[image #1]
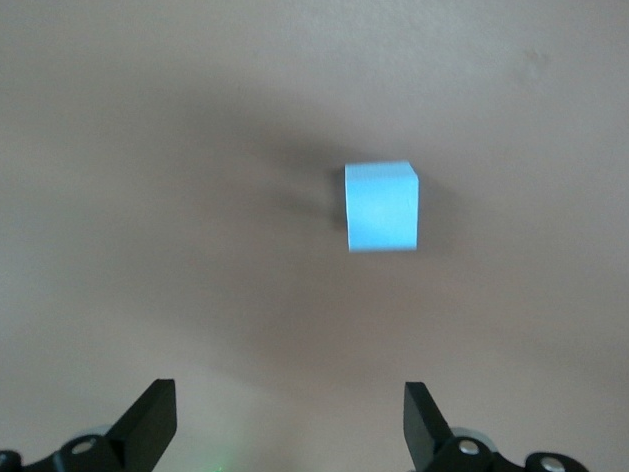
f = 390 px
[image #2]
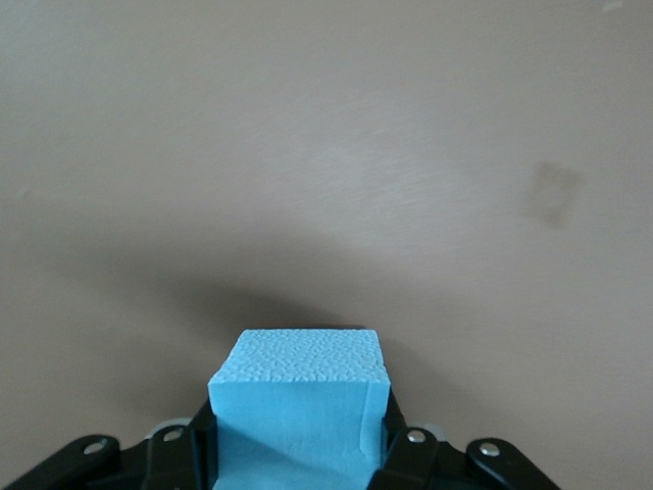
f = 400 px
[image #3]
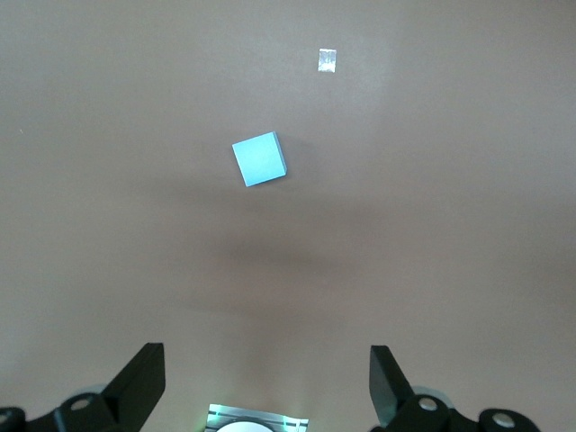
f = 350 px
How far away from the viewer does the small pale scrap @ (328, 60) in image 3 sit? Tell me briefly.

About 494 mm from the camera.

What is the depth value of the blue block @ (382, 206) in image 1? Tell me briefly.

Approximately 317 mm.

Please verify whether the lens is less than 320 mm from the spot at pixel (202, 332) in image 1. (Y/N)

N

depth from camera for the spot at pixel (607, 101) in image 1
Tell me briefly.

The depth is 324 mm.

